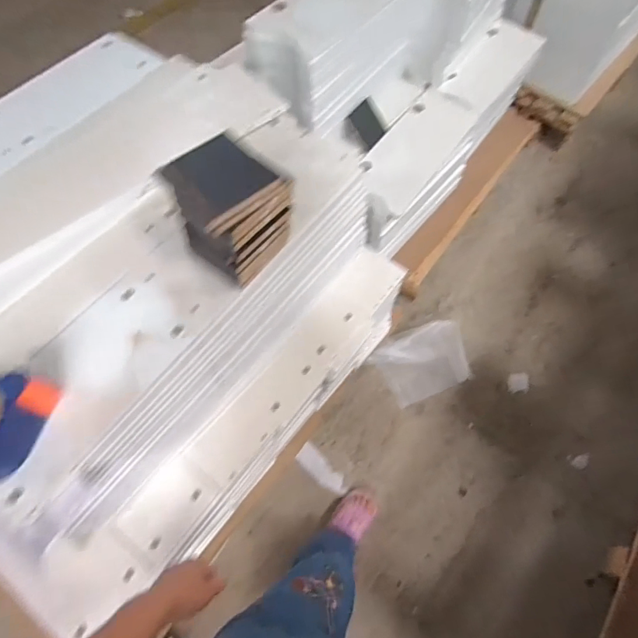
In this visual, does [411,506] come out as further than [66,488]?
Yes

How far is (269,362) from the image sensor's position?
92.9 centimetres

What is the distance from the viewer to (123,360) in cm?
65.0

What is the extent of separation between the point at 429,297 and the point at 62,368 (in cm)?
128.0

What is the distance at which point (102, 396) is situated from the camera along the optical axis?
0.627 m

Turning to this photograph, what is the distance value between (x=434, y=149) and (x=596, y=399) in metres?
0.938

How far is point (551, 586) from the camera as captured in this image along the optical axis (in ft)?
3.684

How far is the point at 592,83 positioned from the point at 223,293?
1905mm

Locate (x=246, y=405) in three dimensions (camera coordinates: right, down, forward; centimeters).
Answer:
(-14.8, 17.8, 90.5)

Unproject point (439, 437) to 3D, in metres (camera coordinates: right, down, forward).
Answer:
(0.358, 0.351, 1.282)

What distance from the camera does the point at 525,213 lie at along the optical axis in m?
1.701

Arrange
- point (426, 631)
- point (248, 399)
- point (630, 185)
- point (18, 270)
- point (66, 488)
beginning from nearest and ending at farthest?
1. point (66, 488)
2. point (18, 270)
3. point (248, 399)
4. point (426, 631)
5. point (630, 185)

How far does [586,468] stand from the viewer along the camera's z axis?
1.257m

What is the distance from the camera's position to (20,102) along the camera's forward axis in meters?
0.878

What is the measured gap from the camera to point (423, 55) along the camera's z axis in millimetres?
1384

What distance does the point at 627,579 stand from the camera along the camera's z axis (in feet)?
3.555

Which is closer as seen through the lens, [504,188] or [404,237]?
[404,237]

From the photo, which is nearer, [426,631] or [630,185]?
[426,631]

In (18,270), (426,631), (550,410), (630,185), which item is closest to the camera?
(18,270)

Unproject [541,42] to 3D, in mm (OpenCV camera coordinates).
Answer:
(836, -1035, 1638)

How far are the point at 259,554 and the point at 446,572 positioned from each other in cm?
49.5

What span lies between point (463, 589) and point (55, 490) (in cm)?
102.4

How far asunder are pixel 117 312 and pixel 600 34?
6.441 ft
